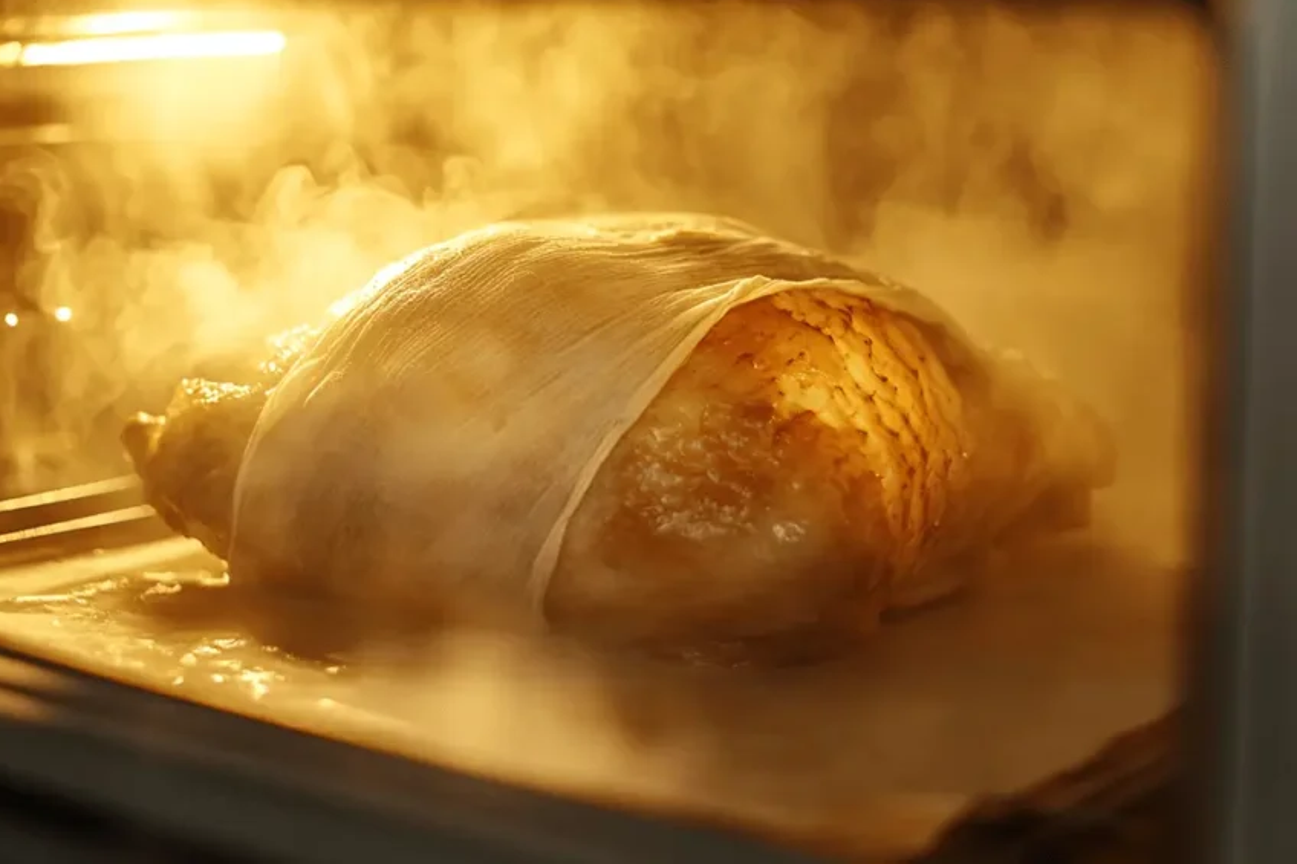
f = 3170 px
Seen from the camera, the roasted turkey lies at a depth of 1.14 metres.
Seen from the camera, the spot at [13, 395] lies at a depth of 1.35 metres.
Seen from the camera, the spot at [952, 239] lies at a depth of 1.31 metres.
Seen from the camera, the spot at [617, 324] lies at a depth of 1.17 metres.
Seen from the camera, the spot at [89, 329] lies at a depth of 1.38 metres.
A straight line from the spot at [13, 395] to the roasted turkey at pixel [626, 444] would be 0.33 metres long.
